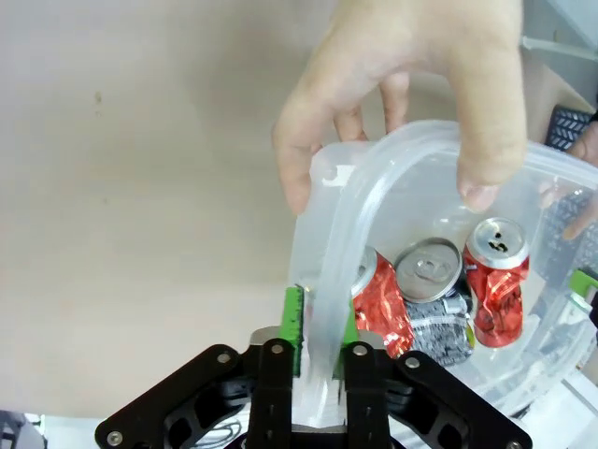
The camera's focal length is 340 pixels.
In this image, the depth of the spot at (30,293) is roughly 274 mm.
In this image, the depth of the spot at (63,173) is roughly 243 mm.
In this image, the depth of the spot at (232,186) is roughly 307 mm.
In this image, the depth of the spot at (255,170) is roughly 308 mm.
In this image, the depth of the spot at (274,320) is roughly 398 mm.
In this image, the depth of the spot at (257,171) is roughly 309 mm.
